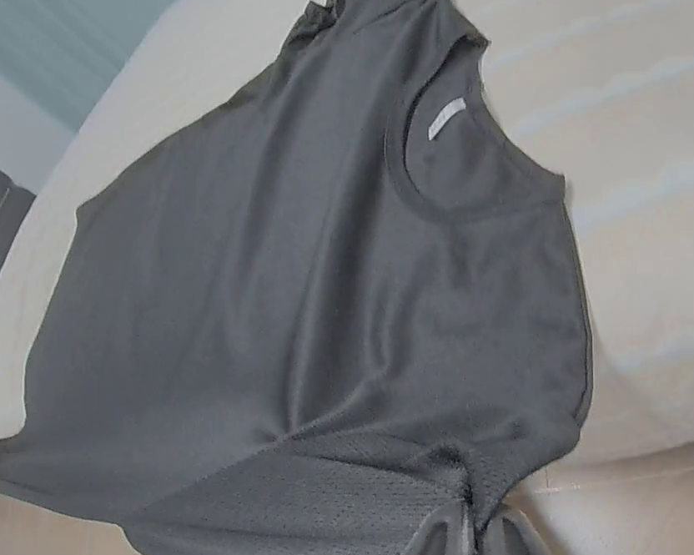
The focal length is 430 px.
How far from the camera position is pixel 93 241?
53.4 cm

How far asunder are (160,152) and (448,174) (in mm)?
423

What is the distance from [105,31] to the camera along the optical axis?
6.267ft

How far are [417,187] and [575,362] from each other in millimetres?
139

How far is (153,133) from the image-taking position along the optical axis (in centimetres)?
61.2

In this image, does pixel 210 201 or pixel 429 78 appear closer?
pixel 429 78

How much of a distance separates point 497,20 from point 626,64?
0.413 ft

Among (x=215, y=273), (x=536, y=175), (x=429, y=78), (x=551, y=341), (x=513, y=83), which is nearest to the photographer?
(x=551, y=341)

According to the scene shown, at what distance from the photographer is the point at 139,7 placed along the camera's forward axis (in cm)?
178.4

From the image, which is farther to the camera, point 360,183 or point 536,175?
point 360,183

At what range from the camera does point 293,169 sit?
0.329 meters

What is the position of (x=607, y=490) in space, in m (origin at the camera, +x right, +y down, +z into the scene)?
(0.313, 0.272, 0.437)

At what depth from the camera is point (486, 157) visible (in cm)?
22.6

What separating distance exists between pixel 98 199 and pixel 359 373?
0.558 metres

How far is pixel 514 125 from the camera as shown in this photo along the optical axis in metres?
0.232

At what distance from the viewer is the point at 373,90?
12.48 inches

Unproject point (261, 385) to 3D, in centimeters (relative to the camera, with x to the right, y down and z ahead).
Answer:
(-4.8, 5.8, 23.8)

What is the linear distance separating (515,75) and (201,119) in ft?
1.238

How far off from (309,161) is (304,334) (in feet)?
0.492

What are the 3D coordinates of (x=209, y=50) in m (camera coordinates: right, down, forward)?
(-0.241, -0.369, 0.681)

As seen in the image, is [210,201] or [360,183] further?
[210,201]

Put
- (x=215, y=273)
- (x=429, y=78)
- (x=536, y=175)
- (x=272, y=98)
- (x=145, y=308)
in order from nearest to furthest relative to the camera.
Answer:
1. (x=536, y=175)
2. (x=429, y=78)
3. (x=215, y=273)
4. (x=145, y=308)
5. (x=272, y=98)

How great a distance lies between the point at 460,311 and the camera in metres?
0.191
